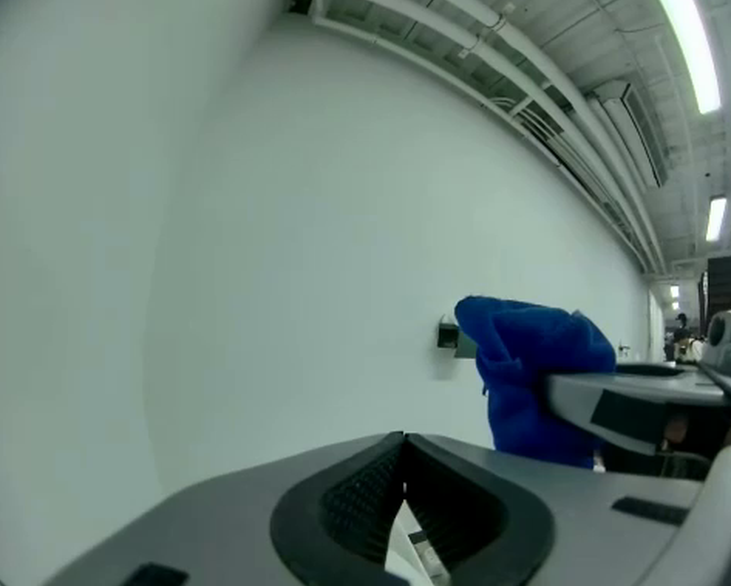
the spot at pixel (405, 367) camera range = 85.8 centimetres.
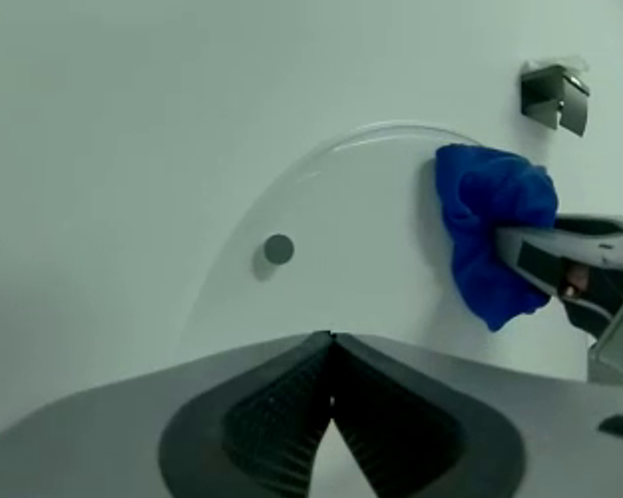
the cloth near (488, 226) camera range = 19.8 centimetres.
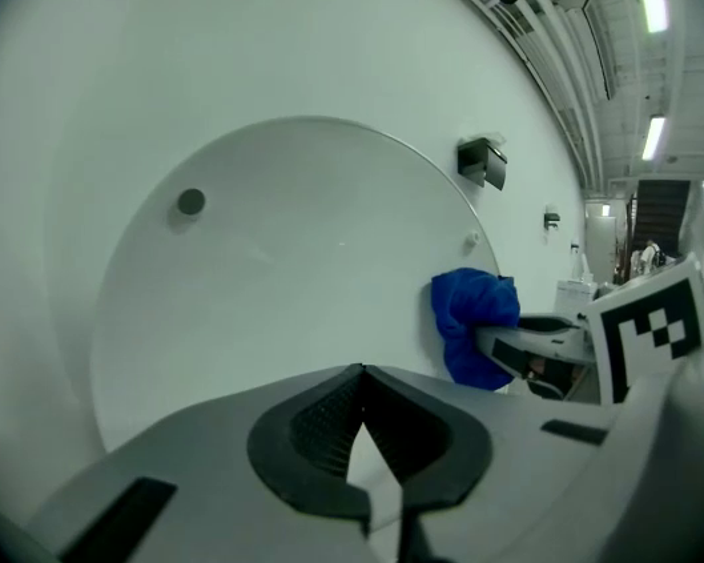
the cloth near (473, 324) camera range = 17.5 centimetres.
